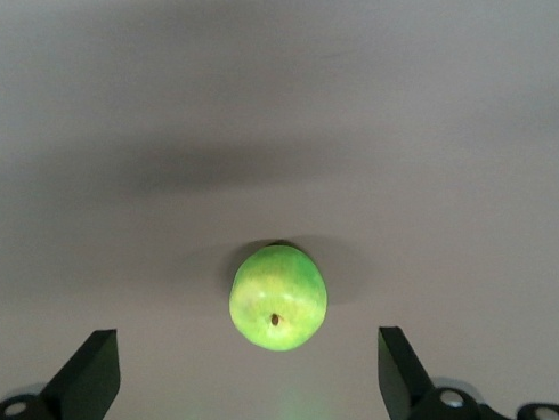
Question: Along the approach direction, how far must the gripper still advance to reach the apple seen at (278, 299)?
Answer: 17.3 centimeters

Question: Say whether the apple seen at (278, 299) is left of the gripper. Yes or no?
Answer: no

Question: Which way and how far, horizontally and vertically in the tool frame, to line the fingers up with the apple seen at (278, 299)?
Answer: right by 1.3 centimeters and down by 5.7 centimeters

